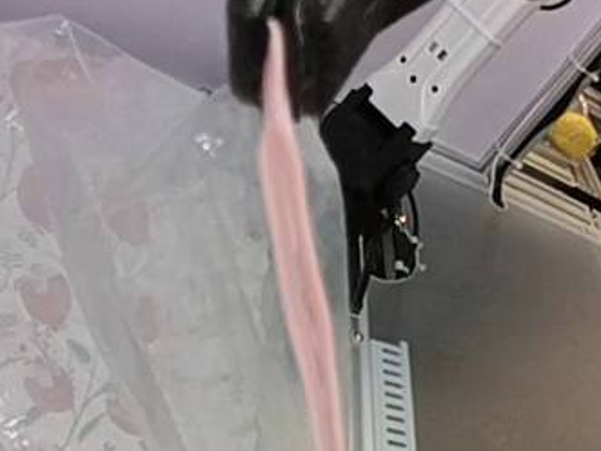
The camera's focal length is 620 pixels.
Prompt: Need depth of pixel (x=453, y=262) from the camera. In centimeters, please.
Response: About 65.1 centimeters.

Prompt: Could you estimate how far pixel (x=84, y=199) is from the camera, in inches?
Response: About 19.7 inches.

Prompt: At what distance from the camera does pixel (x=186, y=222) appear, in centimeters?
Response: About 53.1 centimeters.

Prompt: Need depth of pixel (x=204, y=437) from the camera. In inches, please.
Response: About 16.1 inches.

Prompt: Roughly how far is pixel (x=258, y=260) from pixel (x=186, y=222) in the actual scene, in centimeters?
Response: About 7.1 centimeters.

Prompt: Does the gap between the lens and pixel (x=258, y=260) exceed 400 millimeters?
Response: Yep.

